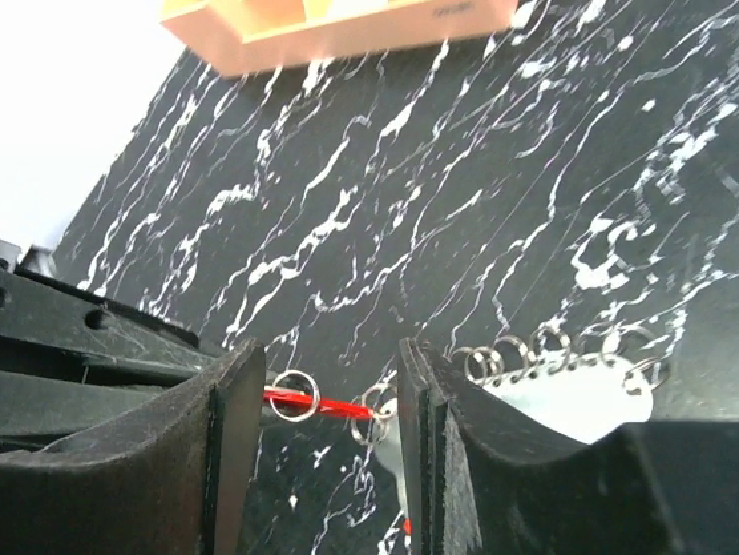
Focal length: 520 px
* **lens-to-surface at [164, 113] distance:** 612 mm.
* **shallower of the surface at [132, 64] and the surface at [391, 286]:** The surface at [391, 286].
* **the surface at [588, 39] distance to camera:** 329 mm.
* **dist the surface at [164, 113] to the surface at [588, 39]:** 474 mm.
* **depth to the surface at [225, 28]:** 471 mm.
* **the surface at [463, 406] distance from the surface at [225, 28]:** 475 mm.
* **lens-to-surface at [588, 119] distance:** 310 mm.
